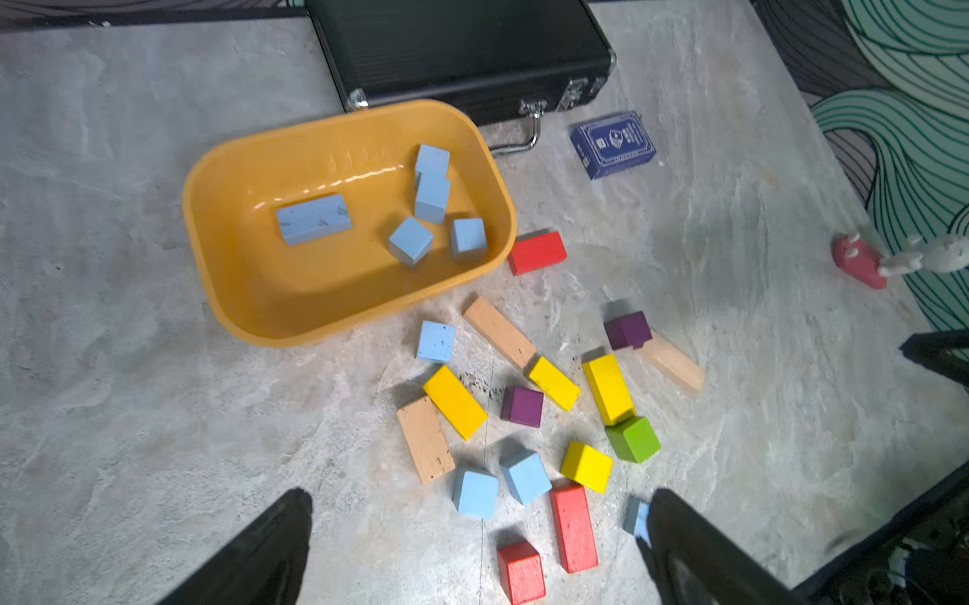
Test item: indicate whether the yellow tub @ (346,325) is located left or right of the gripper. left
Compute the distance along the gripper's forward axis from the finger tips to the yellow tub. Give it in cm. Round it. Just the number. 16
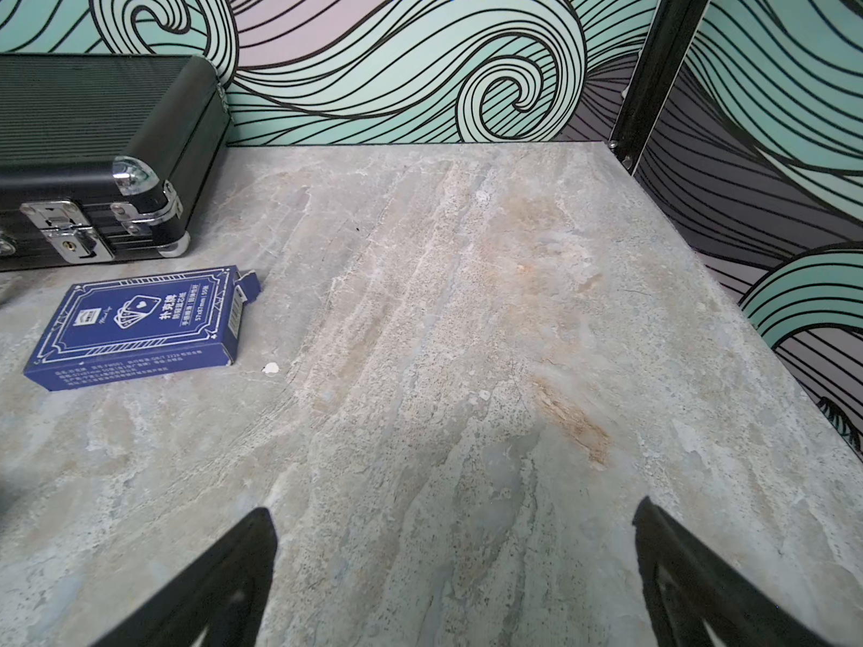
Test item: indicate whether the navy card box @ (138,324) is located left or right of the gripper. left
Compute the distance along the gripper's forward axis from the finger tips to the navy card box. Give it in cm. Round it. Just the number. 11
